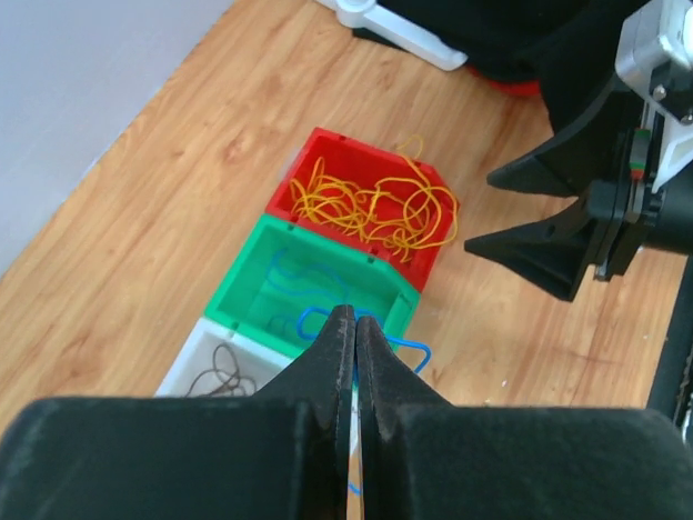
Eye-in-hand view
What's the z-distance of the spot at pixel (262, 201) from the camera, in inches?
It's 23.3 inches away.

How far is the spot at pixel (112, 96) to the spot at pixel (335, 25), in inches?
Estimated: 12.8 inches.

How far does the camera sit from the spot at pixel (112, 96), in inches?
About 23.8 inches.

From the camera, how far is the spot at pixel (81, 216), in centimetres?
It's roughly 59.5 centimetres from the lens.

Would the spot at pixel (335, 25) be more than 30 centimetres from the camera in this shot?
yes

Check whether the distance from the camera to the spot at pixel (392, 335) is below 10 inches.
no

